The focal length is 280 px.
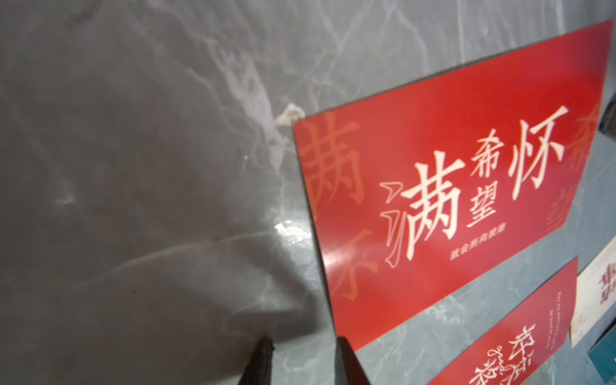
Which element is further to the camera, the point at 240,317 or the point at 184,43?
the point at 240,317

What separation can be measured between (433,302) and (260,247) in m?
0.089

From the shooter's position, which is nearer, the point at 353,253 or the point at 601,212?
the point at 353,253

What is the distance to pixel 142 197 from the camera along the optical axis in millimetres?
63

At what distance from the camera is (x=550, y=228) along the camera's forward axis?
148 mm

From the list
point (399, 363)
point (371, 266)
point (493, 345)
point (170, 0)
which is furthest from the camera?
point (493, 345)

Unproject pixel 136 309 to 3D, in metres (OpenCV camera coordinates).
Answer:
(-0.045, 0.029, 0.071)

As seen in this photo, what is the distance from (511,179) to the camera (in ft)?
0.388

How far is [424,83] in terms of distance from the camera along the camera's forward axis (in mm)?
84

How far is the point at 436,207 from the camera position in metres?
0.105

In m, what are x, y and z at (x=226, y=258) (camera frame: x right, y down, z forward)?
(-0.023, 0.017, 0.077)

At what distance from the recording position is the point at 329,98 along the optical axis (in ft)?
0.243

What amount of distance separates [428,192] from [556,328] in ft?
0.617

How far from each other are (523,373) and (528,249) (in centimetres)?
11.8

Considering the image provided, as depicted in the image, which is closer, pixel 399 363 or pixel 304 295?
pixel 304 295

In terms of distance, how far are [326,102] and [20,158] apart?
0.066 metres

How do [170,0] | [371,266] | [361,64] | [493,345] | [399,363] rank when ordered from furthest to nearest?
1. [493,345]
2. [399,363]
3. [371,266]
4. [361,64]
5. [170,0]

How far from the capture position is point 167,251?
69 millimetres

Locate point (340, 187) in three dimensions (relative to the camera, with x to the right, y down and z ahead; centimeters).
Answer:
(1.0, -0.1, 8.4)

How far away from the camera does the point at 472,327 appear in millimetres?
148

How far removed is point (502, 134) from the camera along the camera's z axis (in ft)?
0.350
